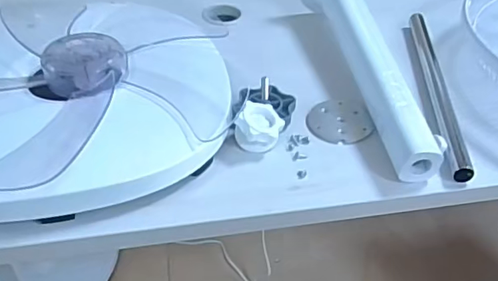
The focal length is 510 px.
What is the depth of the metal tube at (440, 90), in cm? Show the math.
Opposite edges: (412, 13), (466, 182)
Actual size ≈ 23.9 cm
Size in pixels = √((466 − 412)² + (182 − 13)²) = 177 px
Distance = focal length × actual size / size in pixels = 510 × 23.9 / 177 = 68.9 cm
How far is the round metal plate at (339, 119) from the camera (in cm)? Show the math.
Opposite edges: (305, 122), (372, 123)
Actual size ≈ 8.4 cm
Size in pixels = √((372 − 305)² + (123 − 122)²) = 67 px
Distance = focal length × actual size / size in pixels = 510 × 8.4 / 67 = 63.9 cm
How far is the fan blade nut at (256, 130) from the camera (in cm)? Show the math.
Opposite edges: (259, 102), (259, 153)
Actual size ≈ 5.9 cm
Size in pixels = 153 − 102 = 51 px
Distance = focal length × actual size / size in pixels = 510 × 5.9 / 51 = 59.0 cm
